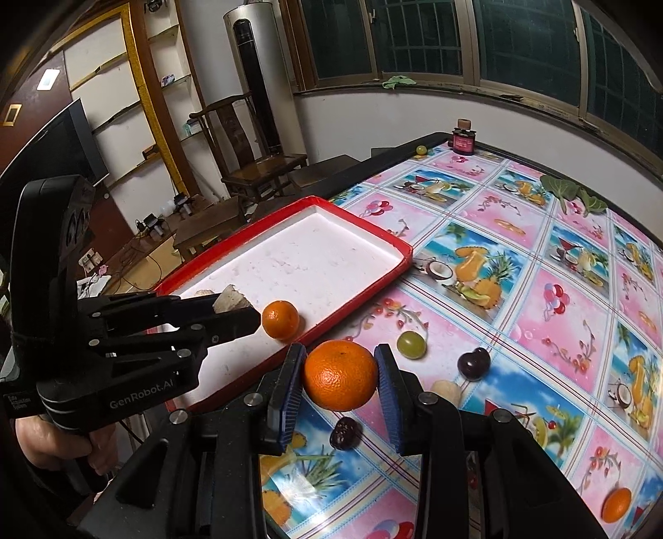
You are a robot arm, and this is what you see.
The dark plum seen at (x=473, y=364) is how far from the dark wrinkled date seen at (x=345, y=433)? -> ~117 mm
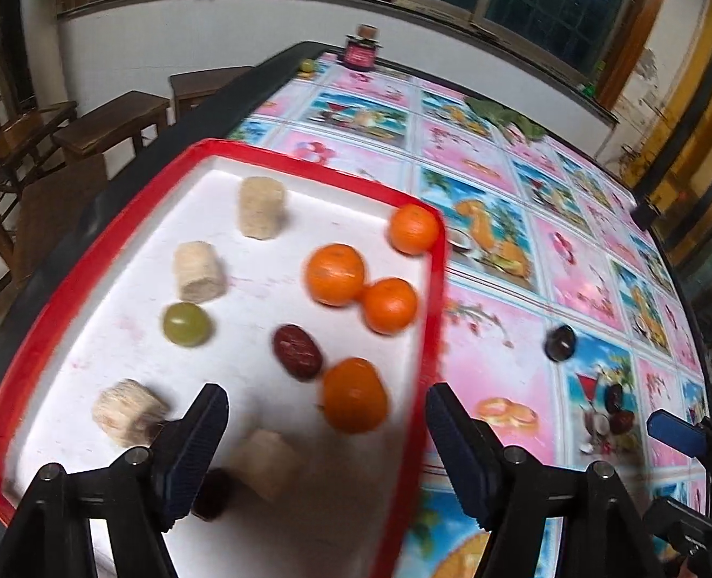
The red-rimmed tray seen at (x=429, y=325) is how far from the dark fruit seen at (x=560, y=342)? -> ~119 mm
